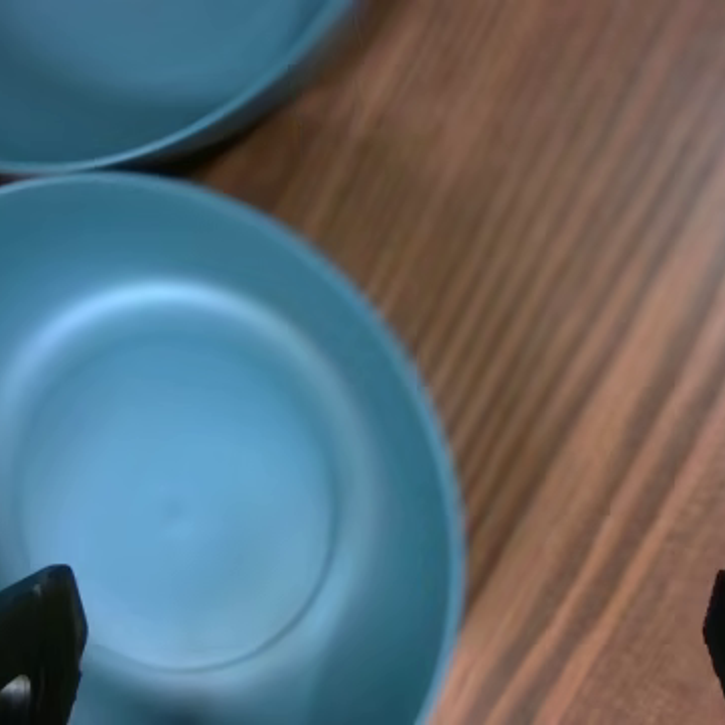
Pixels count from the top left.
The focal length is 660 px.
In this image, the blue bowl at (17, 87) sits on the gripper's left.
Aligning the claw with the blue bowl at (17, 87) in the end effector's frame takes 5.3 in left and 2.5 in up.
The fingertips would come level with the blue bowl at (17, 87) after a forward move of 6.4 in.
